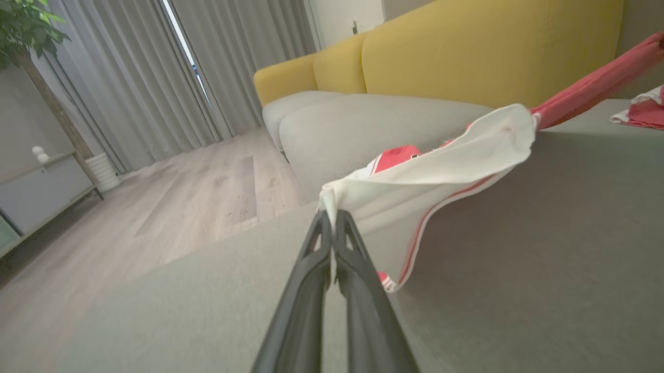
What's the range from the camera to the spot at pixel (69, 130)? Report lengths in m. 2.29 m
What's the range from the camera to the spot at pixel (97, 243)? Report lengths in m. 1.45 m
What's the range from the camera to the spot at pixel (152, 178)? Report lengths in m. 2.49 m
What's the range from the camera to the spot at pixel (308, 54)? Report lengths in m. 3.28 m
